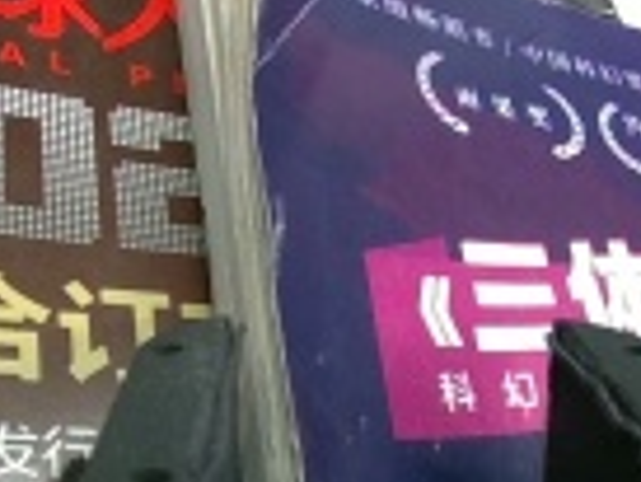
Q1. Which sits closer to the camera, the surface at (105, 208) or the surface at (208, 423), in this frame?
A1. The surface at (208, 423)

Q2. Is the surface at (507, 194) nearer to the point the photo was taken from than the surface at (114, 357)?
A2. Nope

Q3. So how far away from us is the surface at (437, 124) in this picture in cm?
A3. 13.7 centimeters

